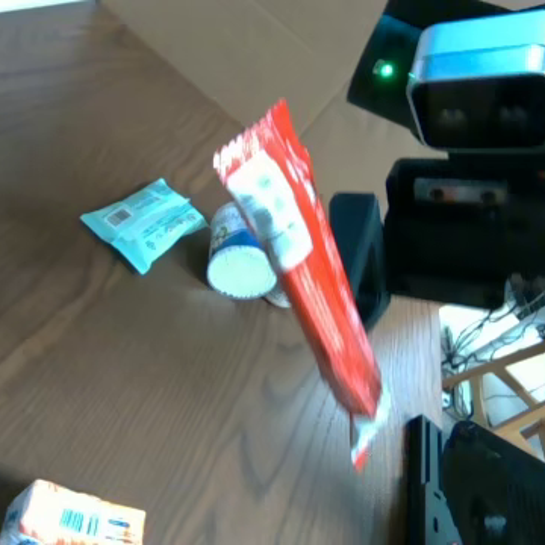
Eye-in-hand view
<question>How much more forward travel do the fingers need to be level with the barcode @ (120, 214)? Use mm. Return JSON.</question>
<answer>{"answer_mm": 415}</answer>
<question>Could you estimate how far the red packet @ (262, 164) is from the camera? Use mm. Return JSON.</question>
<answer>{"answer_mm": 136}</answer>
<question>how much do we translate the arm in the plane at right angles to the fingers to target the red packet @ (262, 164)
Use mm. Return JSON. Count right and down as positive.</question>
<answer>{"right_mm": 12, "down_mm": -39}</answer>
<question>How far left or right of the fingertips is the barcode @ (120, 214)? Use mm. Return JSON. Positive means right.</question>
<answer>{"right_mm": -104}</answer>
